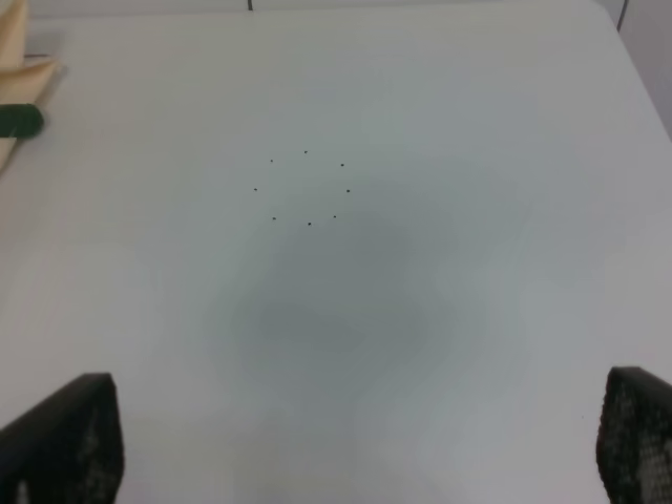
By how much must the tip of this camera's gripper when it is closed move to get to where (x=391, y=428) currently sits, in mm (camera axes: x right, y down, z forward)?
(29, 75, 264)

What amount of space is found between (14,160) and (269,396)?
0.328 meters

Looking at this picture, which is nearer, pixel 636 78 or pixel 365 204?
pixel 365 204

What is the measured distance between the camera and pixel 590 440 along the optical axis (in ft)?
1.229

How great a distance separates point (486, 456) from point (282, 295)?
172 millimetres

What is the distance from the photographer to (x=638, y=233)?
478 mm

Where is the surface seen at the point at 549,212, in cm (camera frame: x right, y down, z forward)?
(16.3, -3.1, 49.5)

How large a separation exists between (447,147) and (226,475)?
0.325m

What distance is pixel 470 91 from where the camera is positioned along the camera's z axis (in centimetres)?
60.2

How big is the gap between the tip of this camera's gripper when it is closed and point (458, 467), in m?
0.272

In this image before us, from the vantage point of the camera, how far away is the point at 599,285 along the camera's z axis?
0.448 m

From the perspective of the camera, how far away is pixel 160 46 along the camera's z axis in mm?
668

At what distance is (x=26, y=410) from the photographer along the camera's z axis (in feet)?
0.330

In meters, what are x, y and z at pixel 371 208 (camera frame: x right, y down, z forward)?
(0.026, -0.035, 0.506)

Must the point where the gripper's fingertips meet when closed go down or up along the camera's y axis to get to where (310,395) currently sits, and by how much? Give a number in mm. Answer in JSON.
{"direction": "down", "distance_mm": 59}

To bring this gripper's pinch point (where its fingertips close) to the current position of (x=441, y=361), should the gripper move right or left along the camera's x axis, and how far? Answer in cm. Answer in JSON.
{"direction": "right", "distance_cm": 6.4}

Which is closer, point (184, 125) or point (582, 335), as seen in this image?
point (582, 335)

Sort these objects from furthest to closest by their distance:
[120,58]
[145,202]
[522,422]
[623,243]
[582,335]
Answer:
[120,58] > [145,202] > [623,243] > [582,335] > [522,422]

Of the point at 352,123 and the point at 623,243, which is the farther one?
the point at 352,123

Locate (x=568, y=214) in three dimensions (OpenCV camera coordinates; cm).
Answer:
(17.6, -2.9, 49.3)

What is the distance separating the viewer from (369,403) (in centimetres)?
39.5

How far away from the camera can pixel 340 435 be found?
1.255 feet

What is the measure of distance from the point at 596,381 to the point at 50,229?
40.8 cm

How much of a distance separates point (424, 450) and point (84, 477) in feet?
0.944

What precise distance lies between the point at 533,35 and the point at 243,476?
1.719ft

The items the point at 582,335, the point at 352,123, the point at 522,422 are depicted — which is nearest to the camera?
the point at 522,422

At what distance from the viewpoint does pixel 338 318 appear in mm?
437
